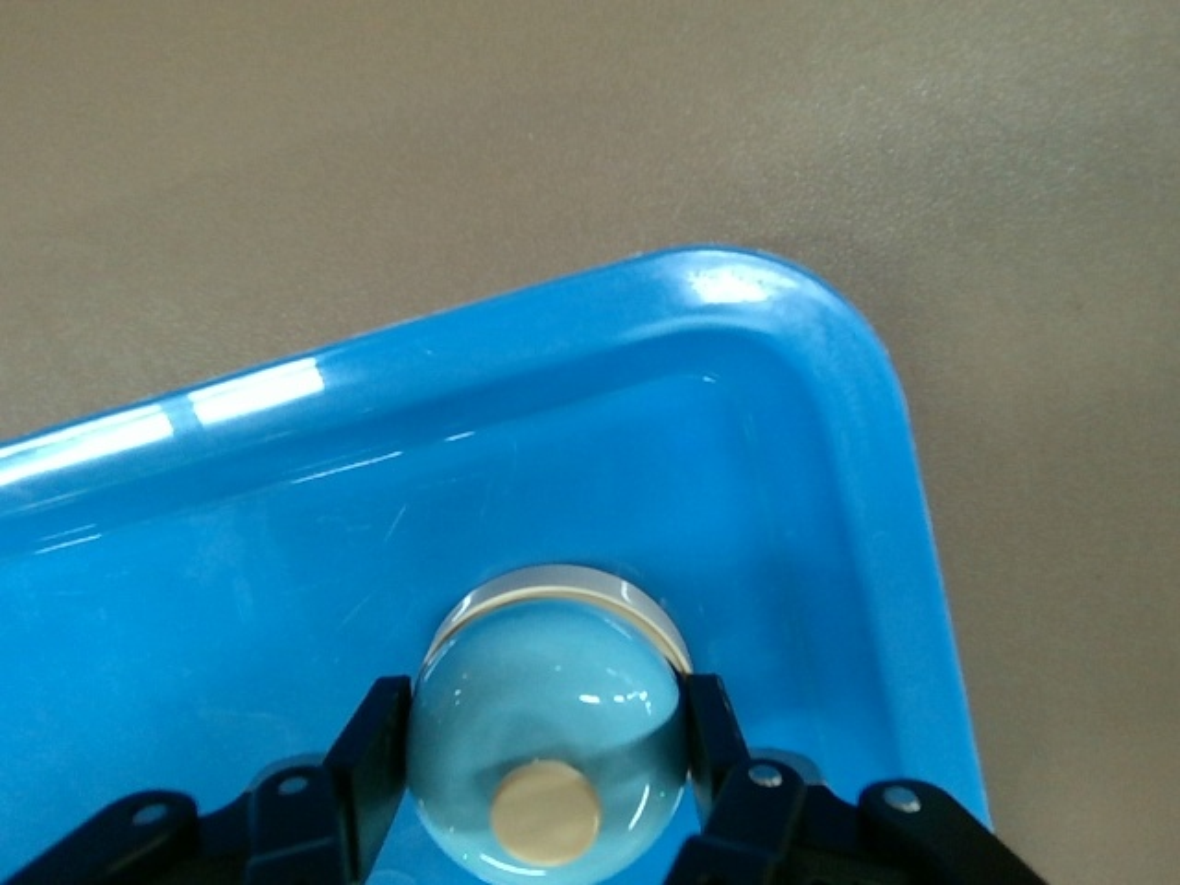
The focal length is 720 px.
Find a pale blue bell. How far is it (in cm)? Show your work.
Pixel: (548, 708)
Edge pixels: (410, 722), (687, 727)
Span in the image = sqrt((687 - 410)^2 + (727 - 722)^2) = 277 px
Physical span ≈ 5.2 cm
Distance from the camera = focal length * physical span / span in the image = 720 * 5.2 / 277 = 13.5 cm
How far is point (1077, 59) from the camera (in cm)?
14.2
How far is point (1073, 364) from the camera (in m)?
0.152
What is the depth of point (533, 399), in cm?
15.0
